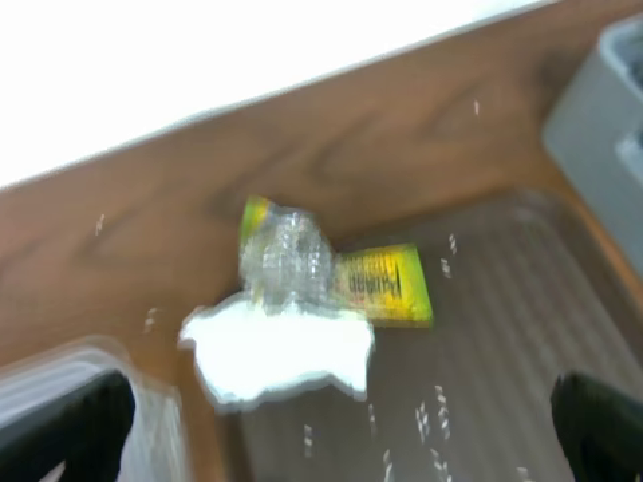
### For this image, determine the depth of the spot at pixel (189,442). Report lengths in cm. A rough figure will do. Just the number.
29

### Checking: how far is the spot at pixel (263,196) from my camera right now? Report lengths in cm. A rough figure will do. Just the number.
38

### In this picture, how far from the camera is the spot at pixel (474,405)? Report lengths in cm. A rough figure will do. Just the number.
28

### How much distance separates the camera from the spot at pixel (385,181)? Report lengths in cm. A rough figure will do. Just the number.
37

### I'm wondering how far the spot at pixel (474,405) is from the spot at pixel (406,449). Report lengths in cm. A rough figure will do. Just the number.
5

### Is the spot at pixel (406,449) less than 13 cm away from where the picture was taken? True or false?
False

